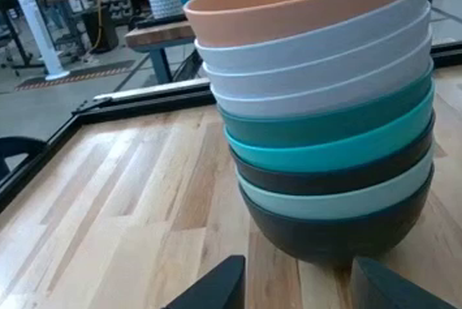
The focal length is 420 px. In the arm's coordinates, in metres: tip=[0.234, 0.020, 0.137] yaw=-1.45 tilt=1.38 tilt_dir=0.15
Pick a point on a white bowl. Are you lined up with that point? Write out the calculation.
White bowl: at (326, 42)
Going straight down, the gripper lands: below the picture
Gap right in the picture ≈ 0.025 m
Gap up in the picture ≈ 0.142 m
Picture right, in the arm's axes = (cos(yaw), sin(yaw)) = (cos(-1.45), sin(-1.45)) = (0.121, -0.993)
Picture up, in the arm's axes = (-sin(yaw), cos(yaw)) = (0.993, 0.121)
Move = gap right × picture right + gap up × picture up = 0.025 × (0.121, -0.993) + 0.142 × (0.993, 0.121) = (0.144, -0.008) m
New position = tip + move = (0.234, 0.020) + (0.144, -0.008) = (0.378, 0.012) m
Length of the move = √(0.144² + (-0.008)²) = 0.144 m
Lined up (within 0.02 m)? 0.144 ≥ 0.02, so no
